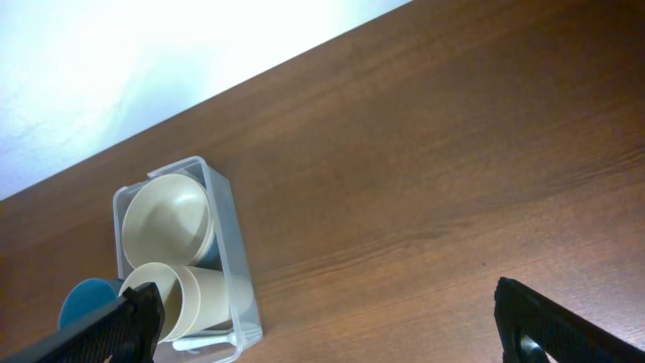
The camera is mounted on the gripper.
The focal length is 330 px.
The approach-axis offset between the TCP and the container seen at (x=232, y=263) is 33 cm.
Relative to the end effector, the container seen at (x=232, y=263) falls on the left.
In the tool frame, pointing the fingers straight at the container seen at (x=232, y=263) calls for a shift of 14 cm left and 25 cm down.
